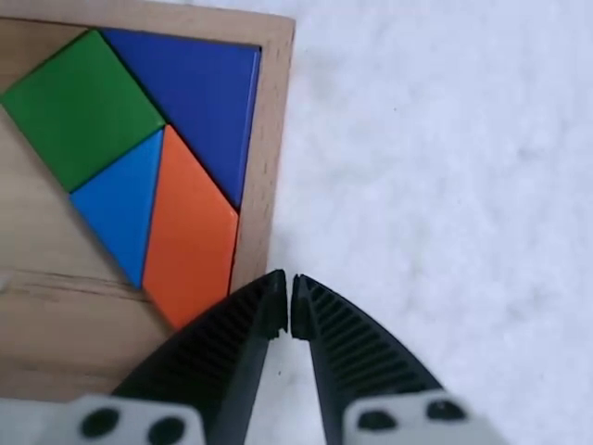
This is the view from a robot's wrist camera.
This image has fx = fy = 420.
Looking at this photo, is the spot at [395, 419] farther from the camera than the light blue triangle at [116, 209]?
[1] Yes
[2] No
2
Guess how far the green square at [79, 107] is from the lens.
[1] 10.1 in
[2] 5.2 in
2
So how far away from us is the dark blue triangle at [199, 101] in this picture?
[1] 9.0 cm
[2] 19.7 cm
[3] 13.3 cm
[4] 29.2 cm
3
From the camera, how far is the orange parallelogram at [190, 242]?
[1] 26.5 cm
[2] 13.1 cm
2
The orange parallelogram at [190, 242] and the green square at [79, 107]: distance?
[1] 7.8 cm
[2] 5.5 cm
2
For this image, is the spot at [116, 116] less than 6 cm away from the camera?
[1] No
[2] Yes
1
